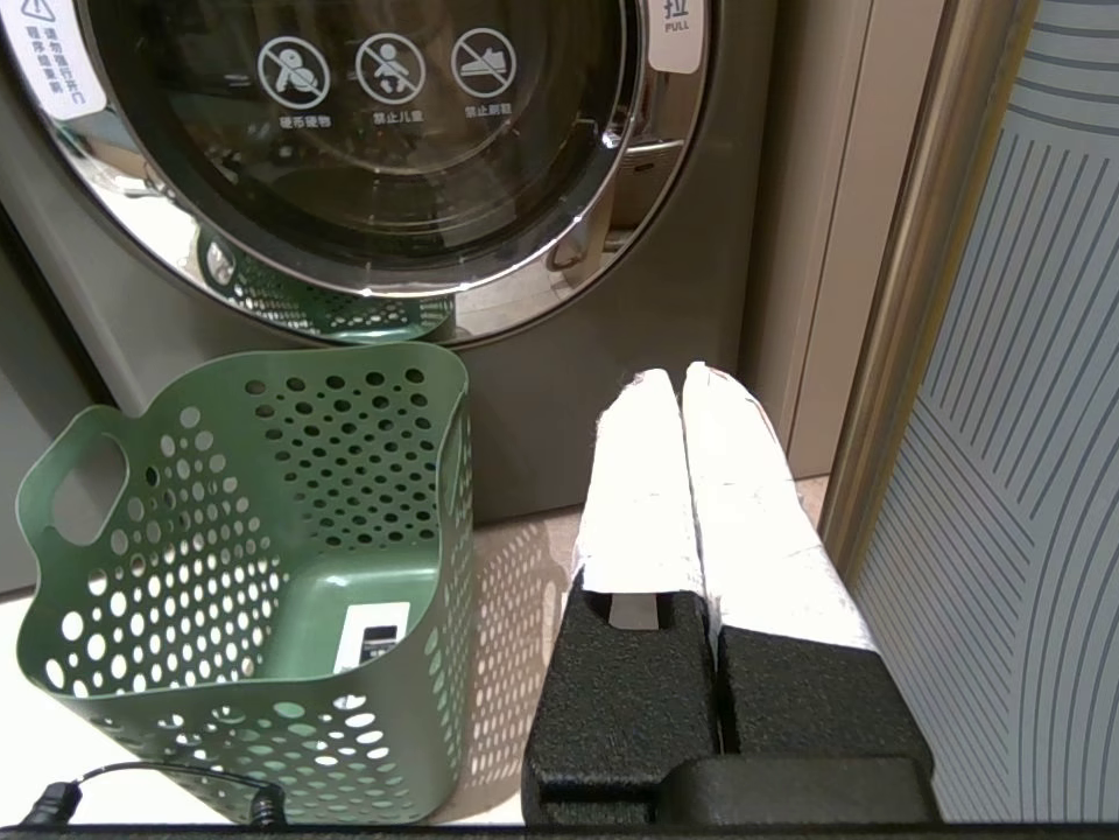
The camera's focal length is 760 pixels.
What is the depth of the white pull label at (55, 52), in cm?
55.4
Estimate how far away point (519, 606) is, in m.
0.866
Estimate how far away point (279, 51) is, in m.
0.574
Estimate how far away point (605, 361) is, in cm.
83.0
